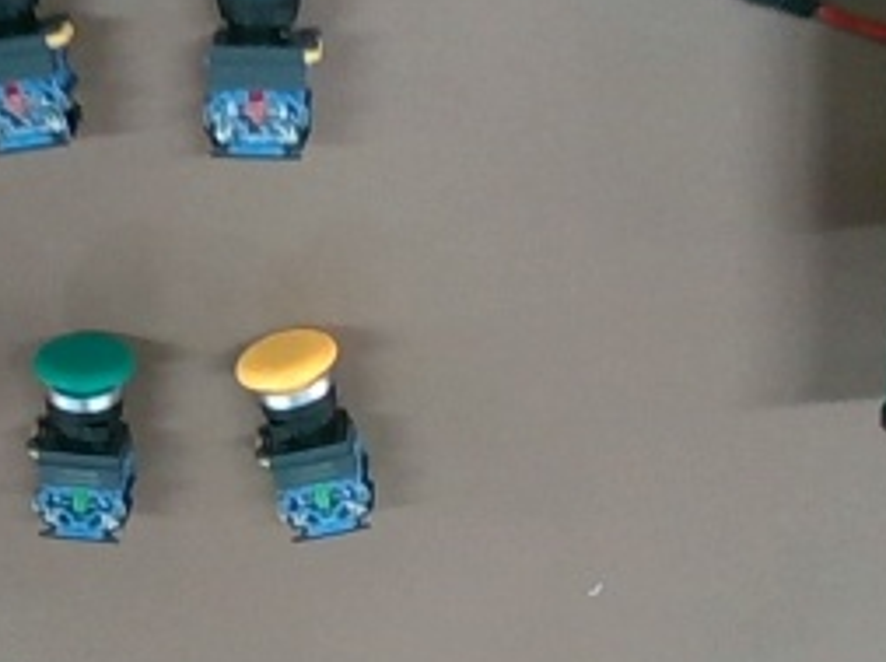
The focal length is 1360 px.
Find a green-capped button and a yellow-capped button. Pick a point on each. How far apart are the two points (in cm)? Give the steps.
Green-capped button: pixel (85, 366), depth ≈ 51.6 cm
Yellow-capped button: pixel (295, 359), depth ≈ 51.0 cm
Offset in the image plane ≈ 8.0 cm
Depth offset = 51.6 - 51.0 = 0.6 cm
Total distance = √(offset in the image plane² + depth offset²) = √(8.0² + 0.6²) = 8.0 cm
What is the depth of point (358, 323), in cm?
52.9
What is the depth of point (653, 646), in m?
0.583
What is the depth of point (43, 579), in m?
0.581
